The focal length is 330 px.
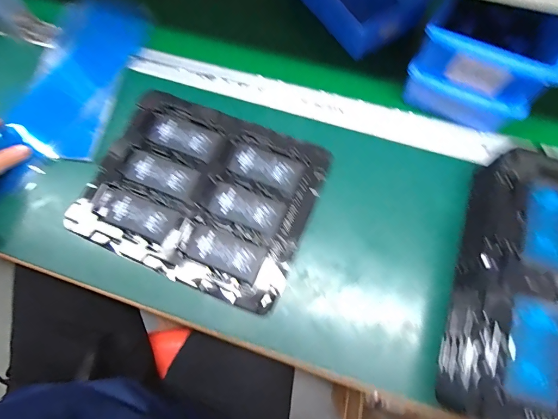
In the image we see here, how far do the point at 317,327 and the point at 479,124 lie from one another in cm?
31.6

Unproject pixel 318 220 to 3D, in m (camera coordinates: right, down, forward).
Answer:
(0.048, 0.013, 0.401)

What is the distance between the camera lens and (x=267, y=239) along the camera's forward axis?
15.29 inches

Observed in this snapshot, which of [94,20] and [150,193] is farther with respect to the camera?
[94,20]

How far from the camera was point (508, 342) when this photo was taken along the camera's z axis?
0.967 feet

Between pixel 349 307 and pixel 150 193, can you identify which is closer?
pixel 349 307

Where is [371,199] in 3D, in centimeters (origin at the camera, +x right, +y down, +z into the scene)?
(11.4, -1.2, 41.0)

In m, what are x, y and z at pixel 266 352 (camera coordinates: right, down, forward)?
(-0.014, 0.161, 0.371)

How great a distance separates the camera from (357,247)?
0.403 m

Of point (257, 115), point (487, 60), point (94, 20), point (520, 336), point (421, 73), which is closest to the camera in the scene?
point (520, 336)

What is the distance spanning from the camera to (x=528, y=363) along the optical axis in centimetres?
28.7

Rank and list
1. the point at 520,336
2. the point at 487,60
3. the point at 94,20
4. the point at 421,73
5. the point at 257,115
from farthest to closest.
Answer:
the point at 94,20 > the point at 257,115 > the point at 421,73 > the point at 487,60 > the point at 520,336

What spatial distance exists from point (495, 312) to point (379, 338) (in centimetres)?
11.6

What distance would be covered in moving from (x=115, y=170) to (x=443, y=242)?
0.415 metres

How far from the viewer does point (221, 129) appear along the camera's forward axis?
0.436 metres

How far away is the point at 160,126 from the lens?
0.437m

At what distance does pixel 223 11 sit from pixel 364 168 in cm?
33.2

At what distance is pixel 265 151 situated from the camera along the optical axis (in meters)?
0.420

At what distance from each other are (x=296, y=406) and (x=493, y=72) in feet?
2.900

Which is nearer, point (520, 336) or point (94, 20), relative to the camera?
point (520, 336)

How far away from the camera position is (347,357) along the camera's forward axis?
0.366 meters

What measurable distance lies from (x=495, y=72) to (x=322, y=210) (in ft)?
0.749

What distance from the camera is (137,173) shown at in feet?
1.380
